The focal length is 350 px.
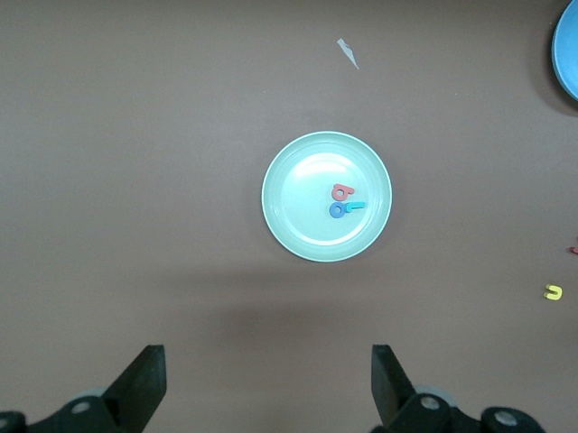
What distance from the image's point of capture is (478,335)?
0.588 m

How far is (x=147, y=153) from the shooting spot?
0.539 metres

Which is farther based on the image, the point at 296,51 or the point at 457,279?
the point at 457,279

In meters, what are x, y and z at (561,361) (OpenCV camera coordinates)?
(0.464, 0.243, 0.599)

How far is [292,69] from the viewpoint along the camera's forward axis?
53.9cm

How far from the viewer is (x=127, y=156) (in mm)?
538

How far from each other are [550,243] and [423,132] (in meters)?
0.287

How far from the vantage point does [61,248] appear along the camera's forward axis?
0.546 m

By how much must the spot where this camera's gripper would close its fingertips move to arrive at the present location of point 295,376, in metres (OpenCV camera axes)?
(0.017, 0.198, 0.415)

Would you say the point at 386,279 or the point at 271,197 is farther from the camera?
the point at 386,279

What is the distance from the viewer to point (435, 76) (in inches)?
21.66

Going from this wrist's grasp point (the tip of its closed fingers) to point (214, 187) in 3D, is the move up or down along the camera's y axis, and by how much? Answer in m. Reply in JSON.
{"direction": "up", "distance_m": 0.114}

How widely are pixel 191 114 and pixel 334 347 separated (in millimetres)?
440

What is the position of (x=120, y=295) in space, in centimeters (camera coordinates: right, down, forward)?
(-27.3, 12.0, 55.6)

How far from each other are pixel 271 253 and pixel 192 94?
0.276m

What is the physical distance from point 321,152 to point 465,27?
0.302 metres

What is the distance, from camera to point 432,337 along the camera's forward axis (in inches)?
23.02

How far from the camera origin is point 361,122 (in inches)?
21.68

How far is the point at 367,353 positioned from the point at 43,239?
1.804 feet

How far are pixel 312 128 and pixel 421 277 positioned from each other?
0.984ft

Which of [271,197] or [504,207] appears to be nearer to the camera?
[271,197]

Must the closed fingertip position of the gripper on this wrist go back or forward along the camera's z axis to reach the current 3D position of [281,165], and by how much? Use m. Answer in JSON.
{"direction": "forward", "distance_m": 0.369}

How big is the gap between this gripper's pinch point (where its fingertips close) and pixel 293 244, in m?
0.382

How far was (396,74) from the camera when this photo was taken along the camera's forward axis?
0.547 m

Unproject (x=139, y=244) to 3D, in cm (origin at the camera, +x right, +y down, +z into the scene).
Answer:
(-24.0, 3.7, 55.0)
